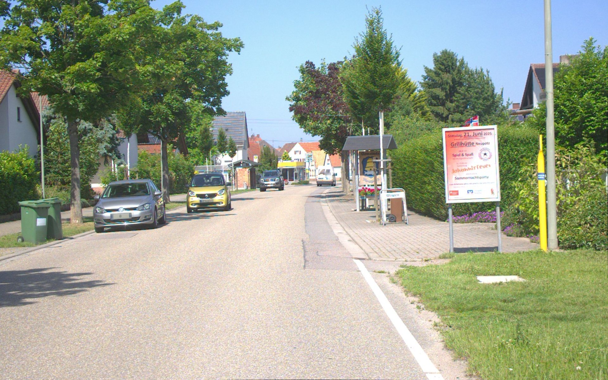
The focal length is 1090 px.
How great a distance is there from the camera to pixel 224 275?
16079 millimetres

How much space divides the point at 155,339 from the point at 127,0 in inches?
956

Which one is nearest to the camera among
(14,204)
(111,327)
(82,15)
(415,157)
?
(111,327)

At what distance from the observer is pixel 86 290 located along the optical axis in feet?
47.8

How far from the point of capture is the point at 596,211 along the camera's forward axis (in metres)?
18.6

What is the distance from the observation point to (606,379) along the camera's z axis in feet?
24.0

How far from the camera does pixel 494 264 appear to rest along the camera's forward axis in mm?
16067

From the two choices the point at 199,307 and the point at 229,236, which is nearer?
the point at 199,307

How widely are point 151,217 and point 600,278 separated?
18.2m

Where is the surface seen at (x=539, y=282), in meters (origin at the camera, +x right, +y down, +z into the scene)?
(3.02, 1.23, 13.84)

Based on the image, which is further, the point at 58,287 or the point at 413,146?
the point at 413,146

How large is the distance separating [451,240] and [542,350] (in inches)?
550

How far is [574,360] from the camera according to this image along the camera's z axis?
807 centimetres

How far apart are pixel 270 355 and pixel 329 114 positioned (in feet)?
163

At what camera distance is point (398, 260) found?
18329 millimetres

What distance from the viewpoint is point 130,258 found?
19941 mm

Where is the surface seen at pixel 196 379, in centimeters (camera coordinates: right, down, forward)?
(-78, 142, 804)

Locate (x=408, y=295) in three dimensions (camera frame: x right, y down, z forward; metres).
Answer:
(1.34, 1.36, 13.57)

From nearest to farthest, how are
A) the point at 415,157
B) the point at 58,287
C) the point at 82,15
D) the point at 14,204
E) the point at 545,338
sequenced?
the point at 545,338 → the point at 58,287 → the point at 82,15 → the point at 415,157 → the point at 14,204

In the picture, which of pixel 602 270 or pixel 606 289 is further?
pixel 602 270

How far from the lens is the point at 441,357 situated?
915 cm

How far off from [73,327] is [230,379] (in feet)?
10.6

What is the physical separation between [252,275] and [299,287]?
5.15ft
